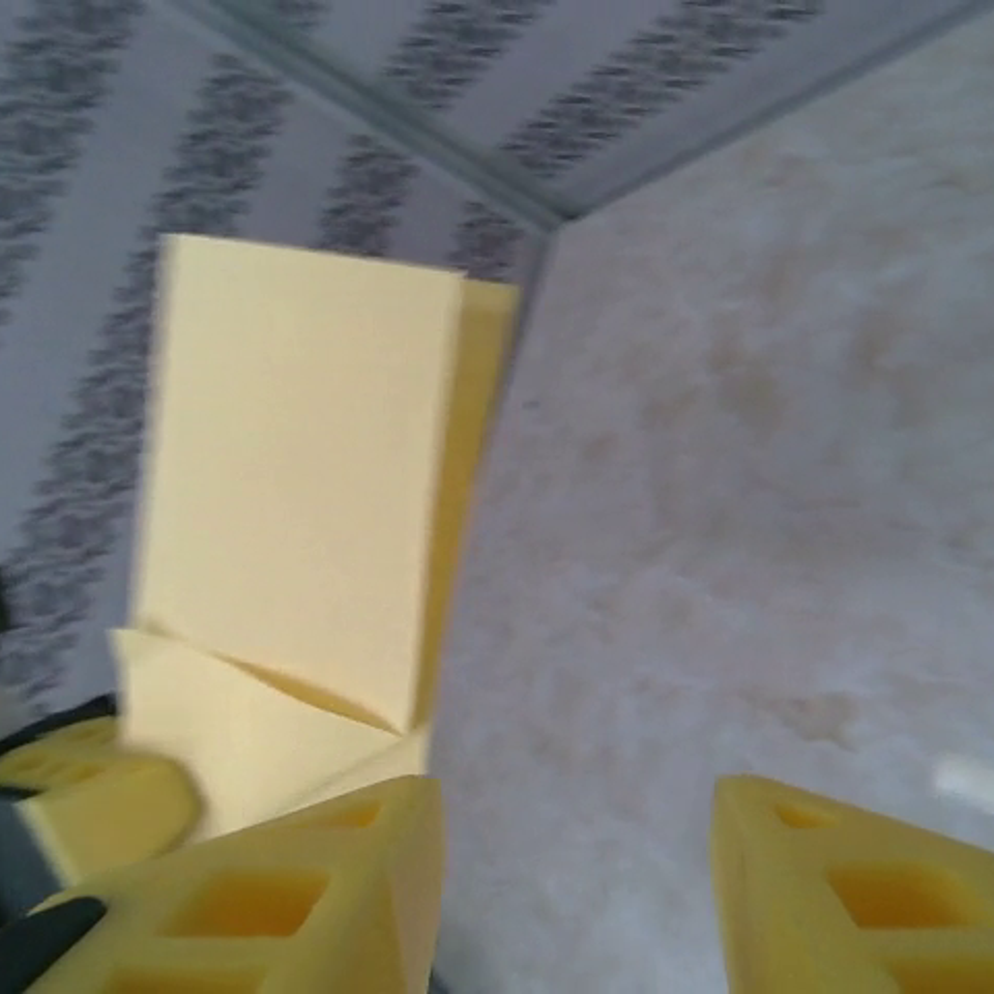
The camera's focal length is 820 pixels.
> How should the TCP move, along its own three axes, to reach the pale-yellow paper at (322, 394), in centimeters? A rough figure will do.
5 cm to the left, 2 cm up and 9 cm forward
